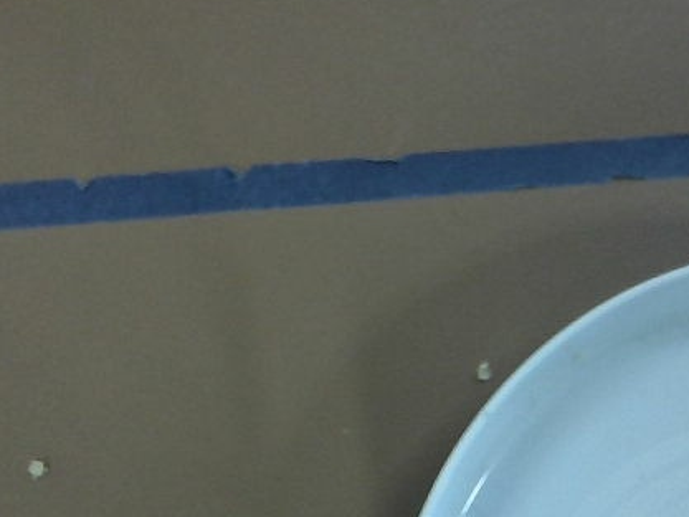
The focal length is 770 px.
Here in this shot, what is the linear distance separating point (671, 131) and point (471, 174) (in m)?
0.049

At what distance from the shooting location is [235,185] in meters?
0.171

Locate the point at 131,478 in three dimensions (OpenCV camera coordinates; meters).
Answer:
(-0.046, 0.047, 0.163)

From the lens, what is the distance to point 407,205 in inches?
6.89

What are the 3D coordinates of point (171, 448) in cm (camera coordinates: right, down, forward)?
(-3.8, 4.1, 16.4)

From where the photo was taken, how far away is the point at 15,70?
0.167 metres

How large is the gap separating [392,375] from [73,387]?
70 mm

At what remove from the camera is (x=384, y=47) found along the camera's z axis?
177 mm

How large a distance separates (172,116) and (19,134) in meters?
0.033

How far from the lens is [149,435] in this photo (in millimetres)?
164

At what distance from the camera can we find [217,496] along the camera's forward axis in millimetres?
165

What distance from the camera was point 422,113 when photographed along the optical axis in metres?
0.177

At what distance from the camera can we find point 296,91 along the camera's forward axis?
0.571ft

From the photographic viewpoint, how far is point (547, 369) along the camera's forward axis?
16.0cm

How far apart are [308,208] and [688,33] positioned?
3.92 inches

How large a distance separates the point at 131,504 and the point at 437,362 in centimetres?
7.4

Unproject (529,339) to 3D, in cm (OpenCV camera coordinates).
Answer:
(4.2, 1.9, 17.6)

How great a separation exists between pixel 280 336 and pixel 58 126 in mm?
66
